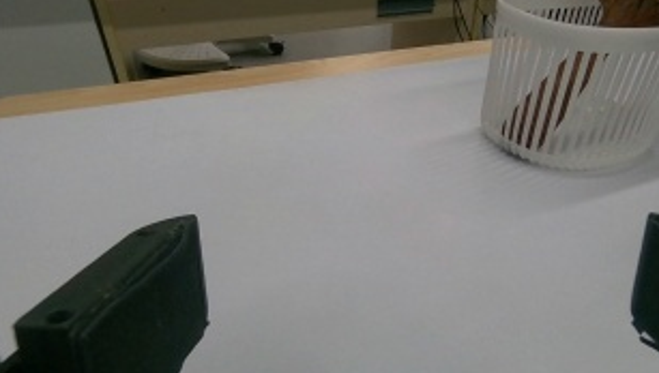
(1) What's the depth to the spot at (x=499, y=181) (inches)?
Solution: 11.3 inches
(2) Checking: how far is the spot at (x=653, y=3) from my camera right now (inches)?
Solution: 10.4 inches
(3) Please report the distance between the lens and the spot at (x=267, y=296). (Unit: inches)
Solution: 8.4 inches
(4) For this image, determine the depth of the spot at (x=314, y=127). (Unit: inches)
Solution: 13.7 inches
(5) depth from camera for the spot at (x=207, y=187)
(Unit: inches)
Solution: 11.3 inches
